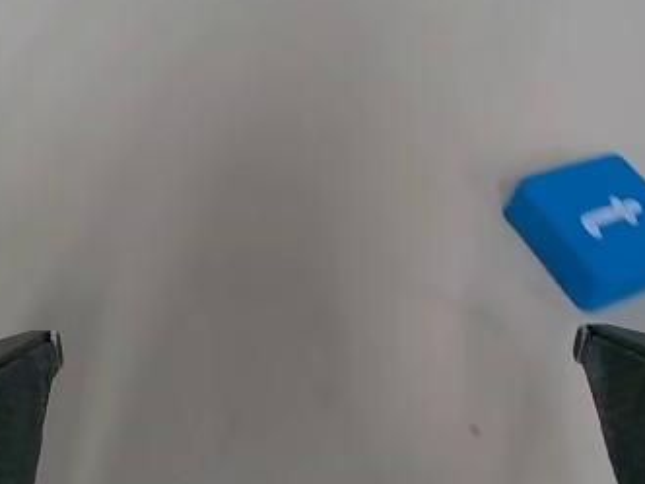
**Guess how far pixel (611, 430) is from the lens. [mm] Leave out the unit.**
97

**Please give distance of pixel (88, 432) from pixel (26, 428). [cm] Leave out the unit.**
4.1

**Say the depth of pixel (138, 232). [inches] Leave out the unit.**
6.2

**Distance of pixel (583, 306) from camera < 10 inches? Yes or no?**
yes

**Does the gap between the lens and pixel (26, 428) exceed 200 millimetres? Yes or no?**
no

